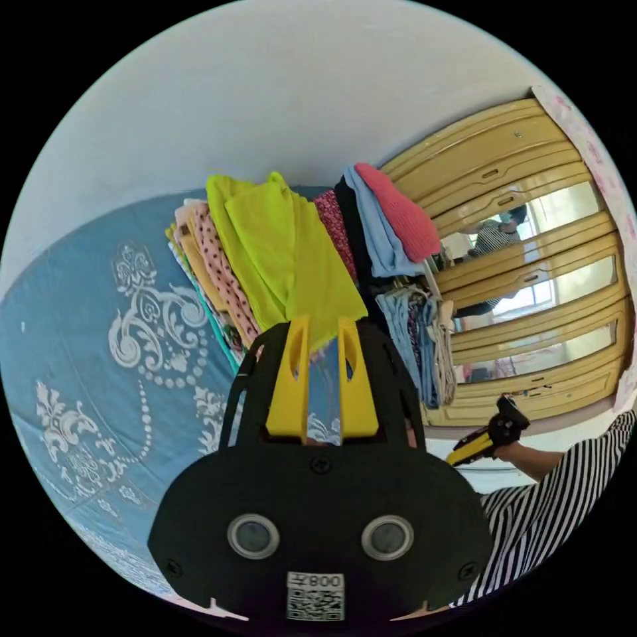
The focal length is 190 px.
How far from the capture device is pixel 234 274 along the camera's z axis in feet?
0.86

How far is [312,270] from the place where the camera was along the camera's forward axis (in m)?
0.39

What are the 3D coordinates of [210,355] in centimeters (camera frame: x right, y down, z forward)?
(-25.2, 7.0, 37.4)

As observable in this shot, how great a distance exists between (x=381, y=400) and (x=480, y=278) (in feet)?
3.37

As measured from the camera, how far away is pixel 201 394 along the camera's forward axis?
1.119ft

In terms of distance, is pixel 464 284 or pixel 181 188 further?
pixel 464 284

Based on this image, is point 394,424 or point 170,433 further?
point 170,433

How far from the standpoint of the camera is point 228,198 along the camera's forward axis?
244mm

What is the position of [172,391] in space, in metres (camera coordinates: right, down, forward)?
(-0.316, 0.140, 0.302)

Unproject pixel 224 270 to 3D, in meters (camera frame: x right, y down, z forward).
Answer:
(-0.146, -0.081, 0.250)

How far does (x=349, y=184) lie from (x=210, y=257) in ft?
1.64

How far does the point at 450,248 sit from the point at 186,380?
3.839 feet

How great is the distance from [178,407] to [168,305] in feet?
0.73

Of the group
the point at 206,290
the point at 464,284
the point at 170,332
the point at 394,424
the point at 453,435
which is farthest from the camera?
the point at 453,435

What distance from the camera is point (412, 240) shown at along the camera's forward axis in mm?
490

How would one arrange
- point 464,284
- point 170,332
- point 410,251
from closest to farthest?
point 170,332
point 410,251
point 464,284

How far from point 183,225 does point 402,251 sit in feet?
1.82

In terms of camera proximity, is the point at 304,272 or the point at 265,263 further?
the point at 304,272

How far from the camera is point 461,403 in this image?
108.5 cm

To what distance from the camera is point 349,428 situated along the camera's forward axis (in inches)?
2.47

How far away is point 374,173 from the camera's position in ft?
1.51

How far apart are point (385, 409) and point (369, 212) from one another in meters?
0.57

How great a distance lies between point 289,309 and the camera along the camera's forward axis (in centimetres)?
30.9
